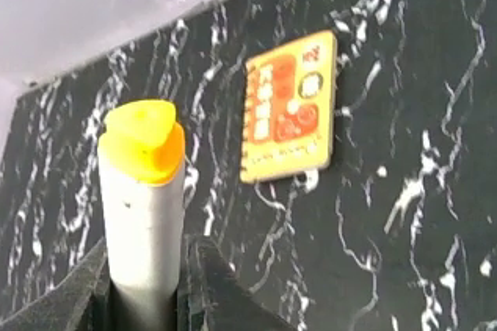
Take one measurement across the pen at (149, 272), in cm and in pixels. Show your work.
Actual span ≈ 1.2 cm
Edges: (110, 272), (179, 272)
Apparent span = 179 - 110 = 69 px
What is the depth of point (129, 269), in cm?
10.7
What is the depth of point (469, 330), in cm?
31.3
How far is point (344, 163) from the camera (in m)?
0.409
